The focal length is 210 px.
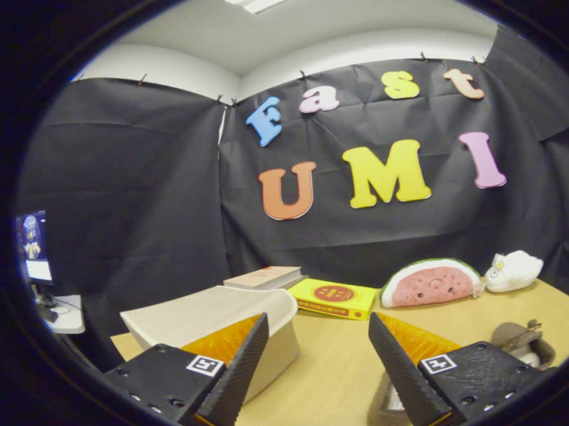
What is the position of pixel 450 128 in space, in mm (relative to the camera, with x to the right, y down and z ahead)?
(732, -477, 641)

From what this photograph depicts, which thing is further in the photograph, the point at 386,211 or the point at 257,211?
the point at 257,211

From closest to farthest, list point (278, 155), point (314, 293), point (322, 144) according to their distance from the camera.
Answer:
point (314, 293), point (322, 144), point (278, 155)

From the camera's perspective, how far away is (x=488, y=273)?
36.1 centimetres

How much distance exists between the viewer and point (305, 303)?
21.38 inches

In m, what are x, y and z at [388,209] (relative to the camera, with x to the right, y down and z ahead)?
(0.435, -0.019, 0.796)

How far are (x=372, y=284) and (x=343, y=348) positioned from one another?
0.537 metres

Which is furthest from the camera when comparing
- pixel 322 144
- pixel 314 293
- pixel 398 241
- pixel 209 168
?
pixel 209 168

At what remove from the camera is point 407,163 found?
76.0cm

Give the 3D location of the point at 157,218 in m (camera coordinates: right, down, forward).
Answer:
(-0.703, 0.020, 0.970)

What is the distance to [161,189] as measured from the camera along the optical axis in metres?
1.005

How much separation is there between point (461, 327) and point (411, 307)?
20.0 cm

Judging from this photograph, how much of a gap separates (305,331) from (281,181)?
840 millimetres

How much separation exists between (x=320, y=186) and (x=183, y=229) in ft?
2.601

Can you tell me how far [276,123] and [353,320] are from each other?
3.925 feet

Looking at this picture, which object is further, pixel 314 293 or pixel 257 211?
pixel 257 211

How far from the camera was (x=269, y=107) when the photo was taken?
117.9 cm

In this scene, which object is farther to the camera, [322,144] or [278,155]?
[278,155]

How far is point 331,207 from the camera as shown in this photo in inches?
36.74

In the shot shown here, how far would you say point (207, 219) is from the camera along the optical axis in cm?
118.9

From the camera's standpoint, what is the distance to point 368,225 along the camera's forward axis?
835 mm

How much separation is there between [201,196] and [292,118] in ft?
2.437

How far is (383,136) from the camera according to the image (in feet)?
2.673
